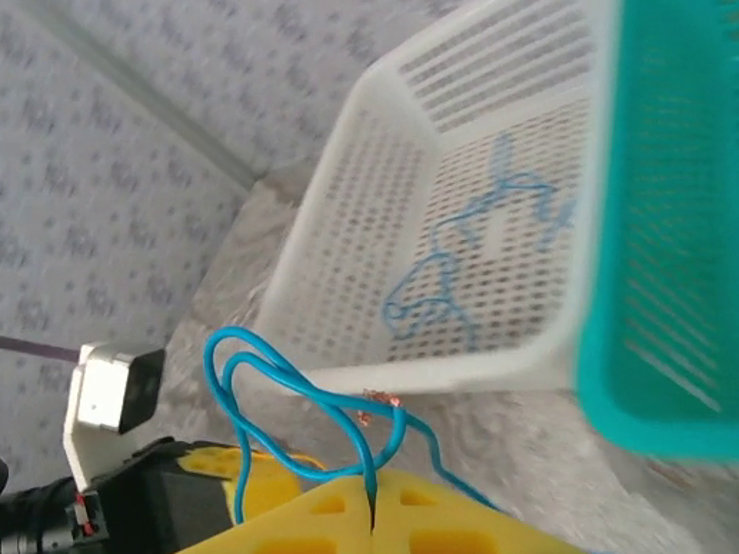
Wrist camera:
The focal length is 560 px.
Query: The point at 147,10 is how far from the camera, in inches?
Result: roughly 27.1 inches
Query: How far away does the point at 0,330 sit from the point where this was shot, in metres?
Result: roughly 0.689 metres
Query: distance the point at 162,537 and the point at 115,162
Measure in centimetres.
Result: roughly 65.8 centimetres
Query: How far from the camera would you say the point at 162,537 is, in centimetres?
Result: roughly 27.6 centimetres
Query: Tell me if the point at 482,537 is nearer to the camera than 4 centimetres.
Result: no
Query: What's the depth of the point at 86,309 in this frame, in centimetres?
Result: roughly 76.1 centimetres
